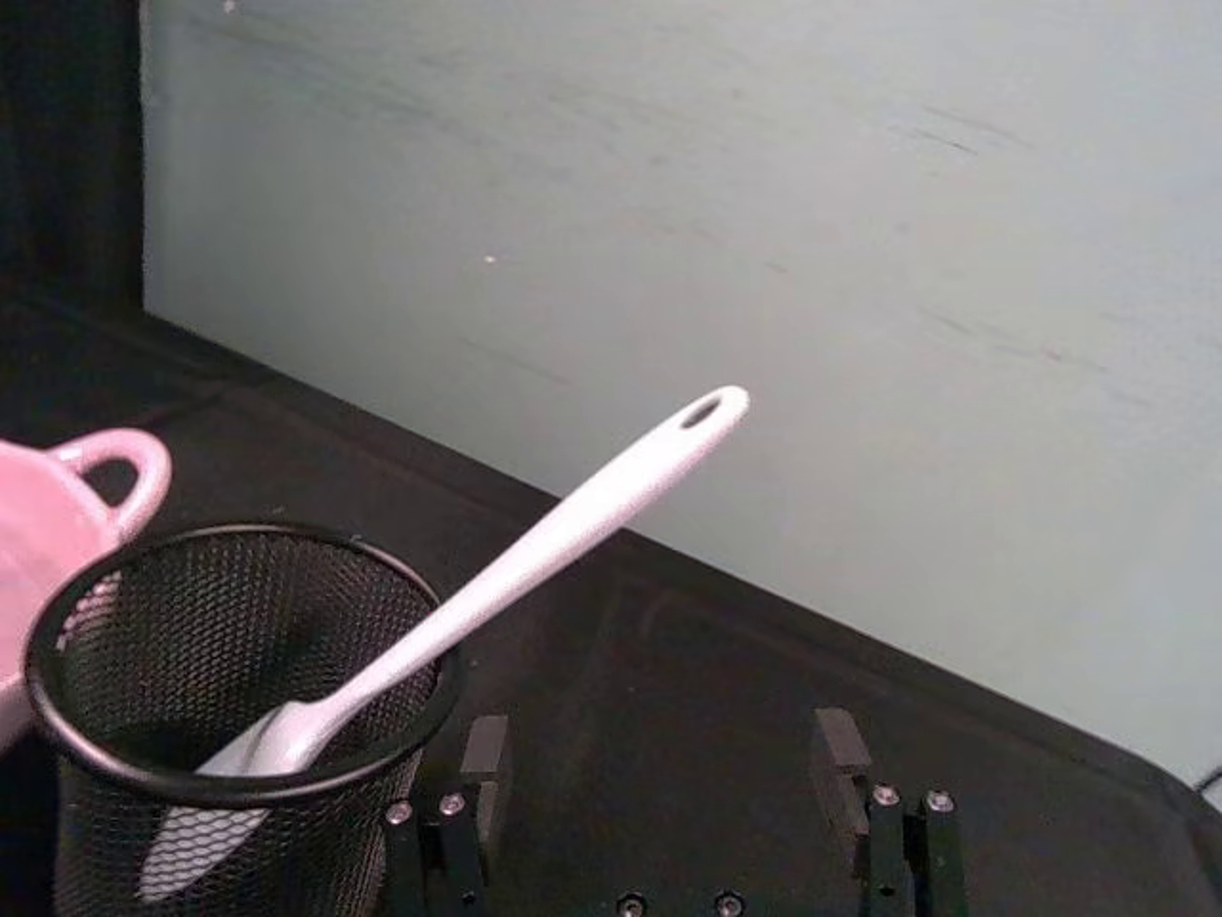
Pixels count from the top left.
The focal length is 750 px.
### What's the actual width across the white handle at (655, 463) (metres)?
0.011 m

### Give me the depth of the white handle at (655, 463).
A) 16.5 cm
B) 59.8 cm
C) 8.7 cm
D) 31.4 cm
A)

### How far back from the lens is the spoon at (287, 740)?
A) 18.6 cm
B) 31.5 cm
A)

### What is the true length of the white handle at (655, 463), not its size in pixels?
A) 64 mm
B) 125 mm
B)

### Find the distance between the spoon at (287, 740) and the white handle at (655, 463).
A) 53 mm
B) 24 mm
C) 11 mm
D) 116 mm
D)

